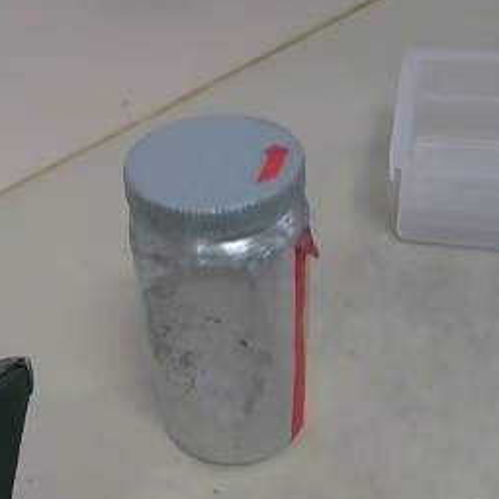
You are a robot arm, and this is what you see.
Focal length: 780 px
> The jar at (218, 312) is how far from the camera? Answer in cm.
About 21.4 centimeters from the camera.
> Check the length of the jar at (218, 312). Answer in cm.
Roughly 11.2 centimeters.
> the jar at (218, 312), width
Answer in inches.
Around 1.9 inches across.
